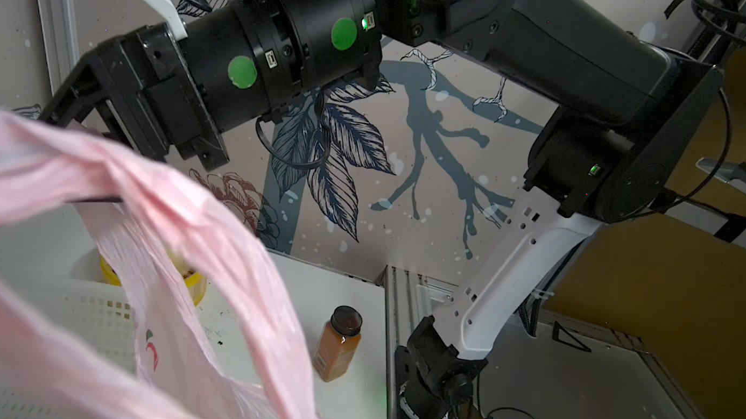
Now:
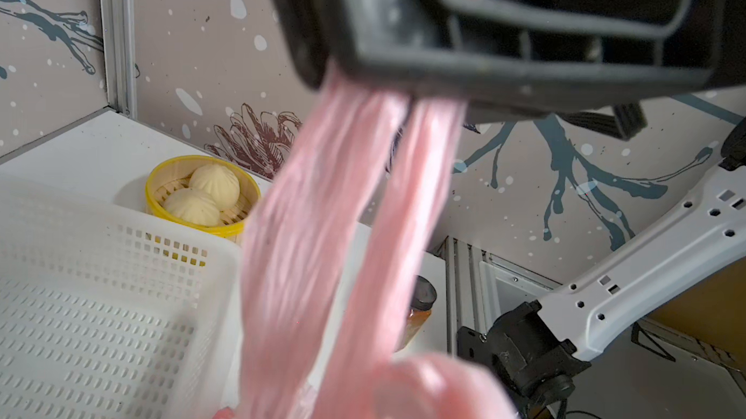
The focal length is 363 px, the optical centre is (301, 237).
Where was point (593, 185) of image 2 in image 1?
[495, 208]
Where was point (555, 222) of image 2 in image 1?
[472, 242]
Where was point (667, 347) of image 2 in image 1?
[584, 340]
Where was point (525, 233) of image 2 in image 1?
[451, 255]
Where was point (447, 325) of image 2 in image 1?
[386, 346]
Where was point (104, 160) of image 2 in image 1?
[62, 235]
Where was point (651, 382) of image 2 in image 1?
[569, 373]
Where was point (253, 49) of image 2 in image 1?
hidden
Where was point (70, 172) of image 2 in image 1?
[30, 250]
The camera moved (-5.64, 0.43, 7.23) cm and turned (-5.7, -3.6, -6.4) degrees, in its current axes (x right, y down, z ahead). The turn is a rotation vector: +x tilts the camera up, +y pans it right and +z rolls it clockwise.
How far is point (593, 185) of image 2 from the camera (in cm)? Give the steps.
Match in image 1: (495, 208)
Lens distortion: small
Without the rotation = (495, 208) rotated by (5.7, 3.6, 6.4) degrees = (532, 194)
Disparity in x = 532 - 593 = -61 px
Pixels from centre = 532 - 301 = 231 px
Depth = (focal length · move right - pixels from centre · move ahead) / disparity = (363 · (-5.64) - 231 · 7.23) / (-61) = (-2047.32 - 1670.13) / (-61) = -3717.45 / (-61) = 60.9 cm
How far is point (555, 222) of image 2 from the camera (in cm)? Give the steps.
Match in image 1: (472, 242)
Lens distortion: small
Without the rotation = (472, 242) rotated by (5.7, 3.6, 6.4) degrees = (501, 226)
Disparity in x = 501 - 555 = -54 px
Pixels from centre = 501 - 301 = 200 px
Depth = (focal length · move right - pixels from centre · move ahead) / disparity = (363 · (-5.64) - 200 · 7.23) / (-54) = (-2047.32 - 1446) / (-54) = -3493.32 / (-54) = 64.7 cm
